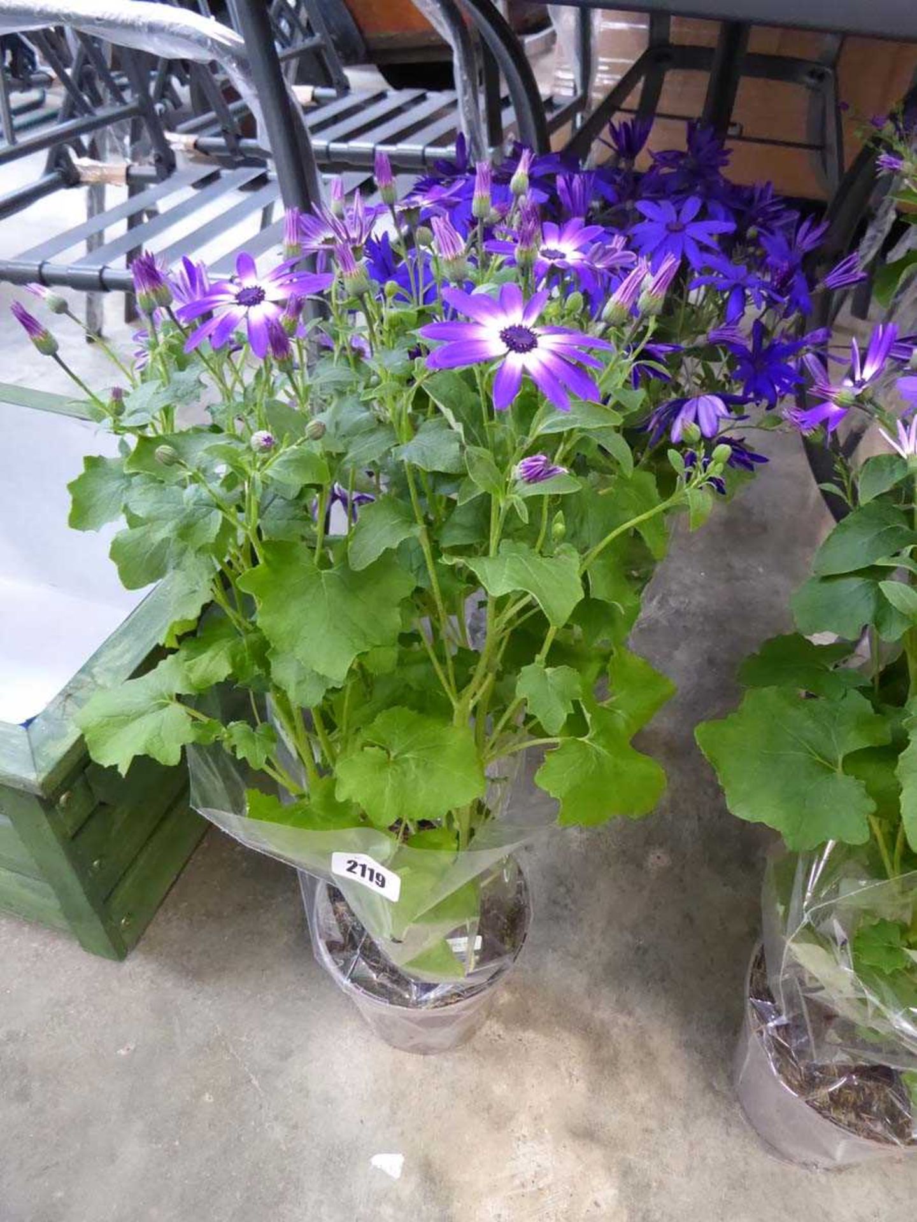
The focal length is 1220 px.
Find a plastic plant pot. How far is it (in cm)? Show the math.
Position in the image: (417, 995)
Opposite edges: (324, 968), (518, 958)
Size in pixels = √((518 − 324)² + (968 − 958)²) = 194 px
True size ≈ 17.4 cm
Depth = focal length × true size / size in pixels = 1220 × 17.4 / 194 = 109.4 cm
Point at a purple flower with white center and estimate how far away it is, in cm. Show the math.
Position in the image: (515, 345)
Opposite edges: (429, 323), (598, 389)
Size in pixels = √((598 − 429)² + (389 − 323)²) = 181 px
True size ≈ 9.6 cm
Depth = focal length × true size / size in pixels = 1220 × 9.6 / 181 = 64.7 cm
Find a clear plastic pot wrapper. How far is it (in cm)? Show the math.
Position in the image: (390, 860)
Opposite edges: (196, 809), (489, 883)
Size in pixels = √((489 − 196)² + (883 − 809)²) = 302 px
True size ≈ 23.4 cm
Depth = focal length × true size / size in pixels = 1220 × 23.4 / 302 = 94.5 cm
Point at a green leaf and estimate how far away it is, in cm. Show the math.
Position in the image: (795, 764)
Opposite edges: (704, 722), (873, 803)
Size in pixels = √((873 − 704)² + (803 − 722)²) = 187 px
True size ≈ 13.3 cm
Depth = focal length × true size / size in pixels = 1220 × 13.3 / 187 = 86.8 cm
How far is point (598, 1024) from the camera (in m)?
1.208
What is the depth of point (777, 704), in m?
0.889
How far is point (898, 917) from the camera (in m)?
0.891
